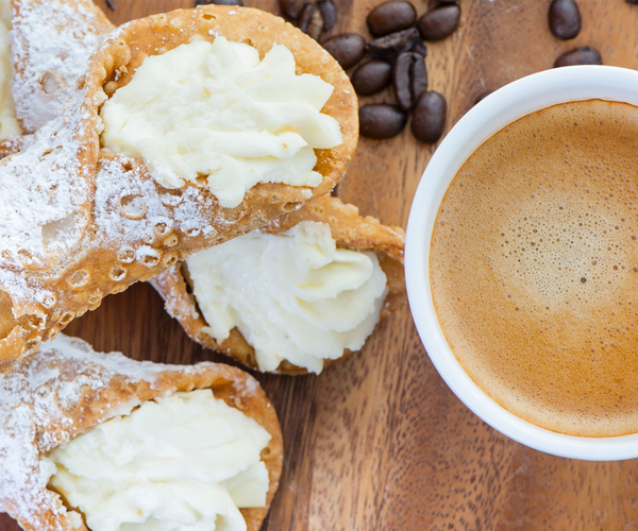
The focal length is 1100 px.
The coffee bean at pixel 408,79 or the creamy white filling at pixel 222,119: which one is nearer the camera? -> The creamy white filling.
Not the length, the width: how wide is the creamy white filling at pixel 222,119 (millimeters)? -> 28 millimeters.
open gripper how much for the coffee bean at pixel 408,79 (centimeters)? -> 0.7 centimeters.
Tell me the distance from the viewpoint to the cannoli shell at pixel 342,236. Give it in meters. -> 0.207 meters.
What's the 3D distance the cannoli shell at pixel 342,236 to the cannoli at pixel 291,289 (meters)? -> 0.014 meters.
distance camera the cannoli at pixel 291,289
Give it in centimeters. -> 21.0 centimeters.
